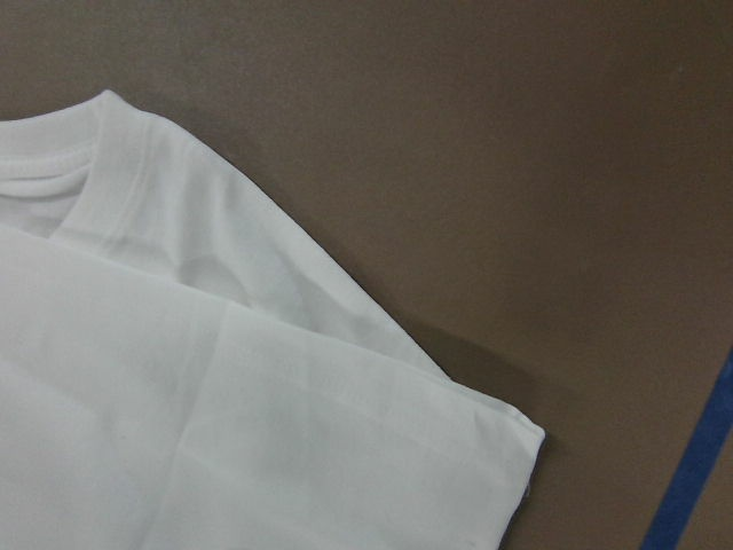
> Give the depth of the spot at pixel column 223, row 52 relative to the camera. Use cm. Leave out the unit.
22.1
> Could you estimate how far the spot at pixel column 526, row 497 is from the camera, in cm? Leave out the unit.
19.4
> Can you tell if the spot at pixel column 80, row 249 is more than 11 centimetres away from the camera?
yes
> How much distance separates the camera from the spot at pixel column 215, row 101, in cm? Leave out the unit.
22.2
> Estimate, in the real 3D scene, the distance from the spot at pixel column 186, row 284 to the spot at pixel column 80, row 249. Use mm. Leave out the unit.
53
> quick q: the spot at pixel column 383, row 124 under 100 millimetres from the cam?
no
